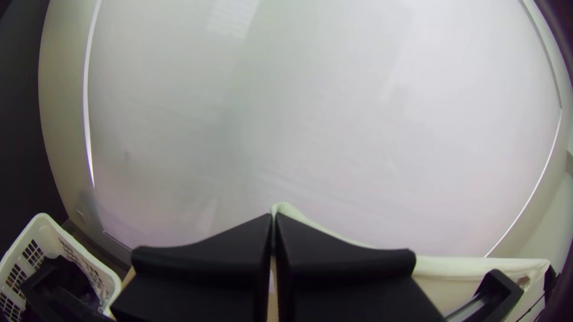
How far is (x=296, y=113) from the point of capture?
37.7cm

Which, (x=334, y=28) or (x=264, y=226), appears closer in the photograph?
(x=264, y=226)

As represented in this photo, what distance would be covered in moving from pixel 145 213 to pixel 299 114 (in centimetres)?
61.4

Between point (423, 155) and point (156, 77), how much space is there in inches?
24.65

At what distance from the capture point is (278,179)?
1.460ft

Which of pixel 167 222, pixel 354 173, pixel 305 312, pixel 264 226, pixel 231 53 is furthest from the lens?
pixel 167 222

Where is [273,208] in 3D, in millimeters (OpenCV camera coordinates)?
(4, 101, 473)

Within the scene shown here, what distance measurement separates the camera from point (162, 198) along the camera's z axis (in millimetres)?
557

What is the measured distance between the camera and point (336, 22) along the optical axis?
0.949 ft

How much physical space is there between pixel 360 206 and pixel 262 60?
371 millimetres

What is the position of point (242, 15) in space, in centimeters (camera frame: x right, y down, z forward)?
(-5.6, -28.4, 31.3)

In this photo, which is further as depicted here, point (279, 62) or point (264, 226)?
point (279, 62)

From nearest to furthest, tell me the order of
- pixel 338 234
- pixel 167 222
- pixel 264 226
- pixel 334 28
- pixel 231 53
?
pixel 264 226, pixel 334 28, pixel 231 53, pixel 338 234, pixel 167 222

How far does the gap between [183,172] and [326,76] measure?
0.402 metres

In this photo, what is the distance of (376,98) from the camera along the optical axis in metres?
0.332

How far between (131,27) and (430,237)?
999mm

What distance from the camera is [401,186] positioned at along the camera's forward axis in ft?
1.287

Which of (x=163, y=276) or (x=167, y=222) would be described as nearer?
(x=163, y=276)

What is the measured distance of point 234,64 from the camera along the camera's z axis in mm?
359

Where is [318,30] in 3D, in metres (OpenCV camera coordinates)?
(0.083, -0.240, 0.303)

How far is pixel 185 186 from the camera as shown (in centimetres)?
51.2

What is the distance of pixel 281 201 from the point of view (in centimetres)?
46.9

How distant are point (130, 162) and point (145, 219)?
227 mm
